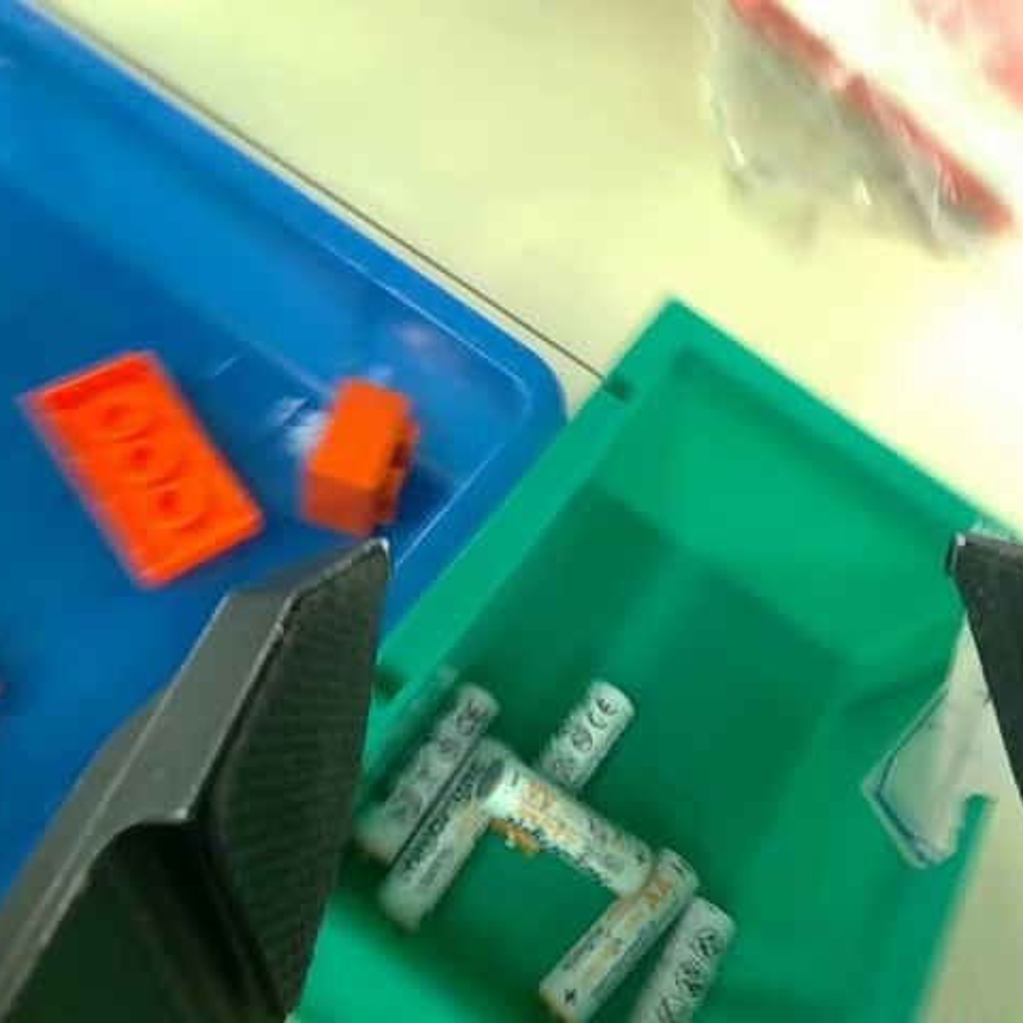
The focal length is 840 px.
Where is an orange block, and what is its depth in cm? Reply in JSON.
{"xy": [169, 501], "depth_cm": 22.4}
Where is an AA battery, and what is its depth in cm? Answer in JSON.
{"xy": [388, 825], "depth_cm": 20.9}
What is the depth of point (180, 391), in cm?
25.4
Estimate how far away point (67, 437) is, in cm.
22.3
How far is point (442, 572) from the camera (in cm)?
20.2
